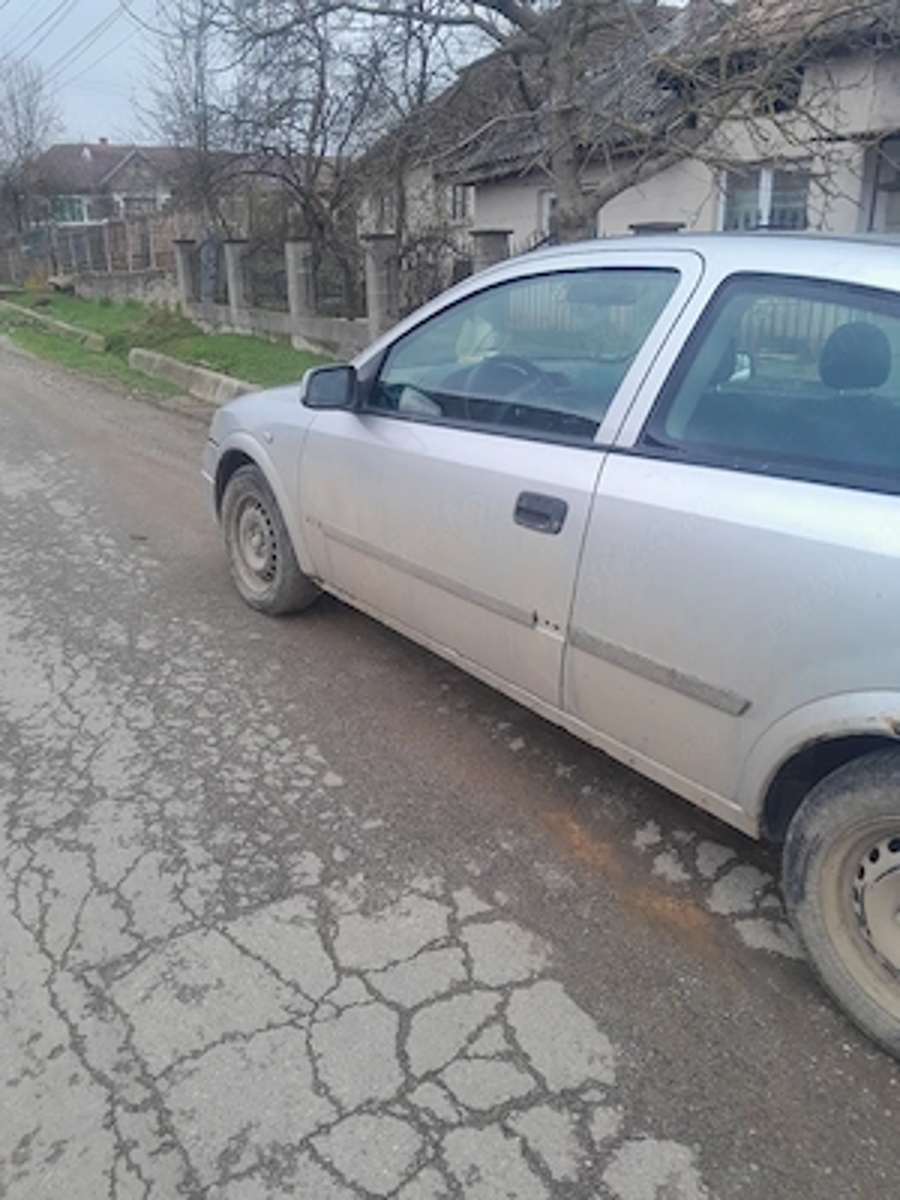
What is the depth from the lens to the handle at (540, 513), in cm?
206.5
